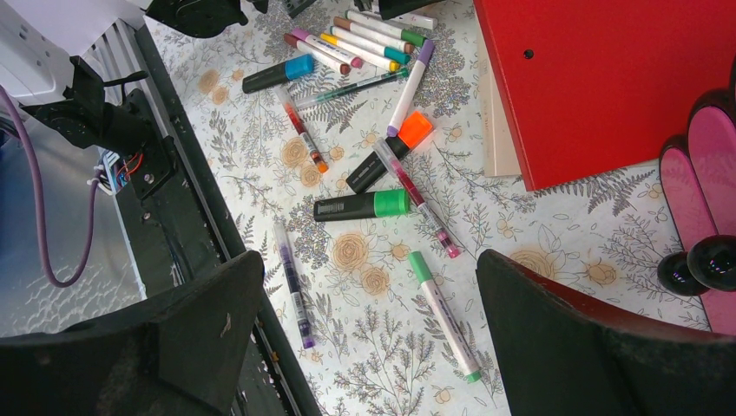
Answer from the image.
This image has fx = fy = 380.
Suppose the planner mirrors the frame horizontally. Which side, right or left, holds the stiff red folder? left
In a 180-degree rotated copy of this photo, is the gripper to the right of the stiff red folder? yes
